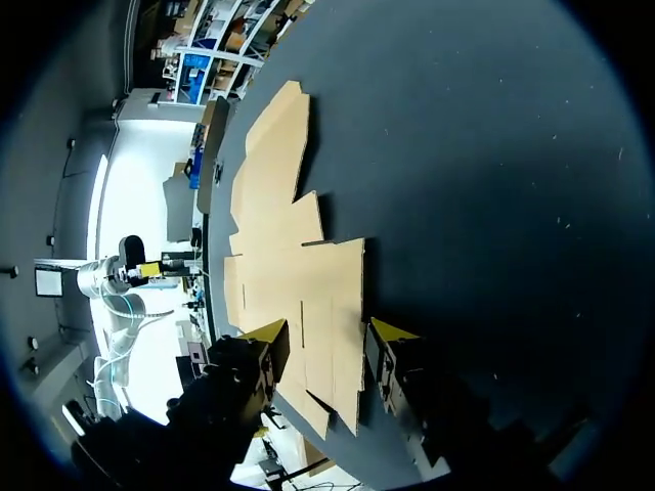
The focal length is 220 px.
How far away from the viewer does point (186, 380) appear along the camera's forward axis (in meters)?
2.175

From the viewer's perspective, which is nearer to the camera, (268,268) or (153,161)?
(268,268)

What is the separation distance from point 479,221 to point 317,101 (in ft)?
0.582

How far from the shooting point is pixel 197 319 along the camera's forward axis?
1733 mm

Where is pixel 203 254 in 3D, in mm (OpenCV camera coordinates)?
(-852, 57, 1280)

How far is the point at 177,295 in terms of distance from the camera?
98.07 inches

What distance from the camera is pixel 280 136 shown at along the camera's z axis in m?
0.225

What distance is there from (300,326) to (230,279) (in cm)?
27.9

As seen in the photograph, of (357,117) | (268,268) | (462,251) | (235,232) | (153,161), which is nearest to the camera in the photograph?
(462,251)

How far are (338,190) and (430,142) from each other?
7.4cm

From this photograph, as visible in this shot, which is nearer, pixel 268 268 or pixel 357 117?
pixel 357 117

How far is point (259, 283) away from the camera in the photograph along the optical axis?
0.865 feet

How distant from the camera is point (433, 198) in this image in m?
0.092

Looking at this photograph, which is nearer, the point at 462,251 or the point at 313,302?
the point at 462,251

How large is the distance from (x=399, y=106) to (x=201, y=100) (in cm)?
387.1

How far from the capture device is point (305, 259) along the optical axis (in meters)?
0.175

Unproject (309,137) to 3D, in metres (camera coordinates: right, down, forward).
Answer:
(-0.018, -0.100, 0.181)

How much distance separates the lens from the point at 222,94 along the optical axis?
241.9 cm

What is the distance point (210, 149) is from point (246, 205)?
185.3 centimetres

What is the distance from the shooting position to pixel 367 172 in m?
0.126

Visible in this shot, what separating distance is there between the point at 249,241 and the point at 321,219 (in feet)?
0.583

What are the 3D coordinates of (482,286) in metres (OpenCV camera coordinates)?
(0.064, 0.017, 0.072)

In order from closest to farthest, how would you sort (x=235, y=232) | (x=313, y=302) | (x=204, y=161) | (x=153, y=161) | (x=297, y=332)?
1. (x=313, y=302)
2. (x=297, y=332)
3. (x=235, y=232)
4. (x=204, y=161)
5. (x=153, y=161)
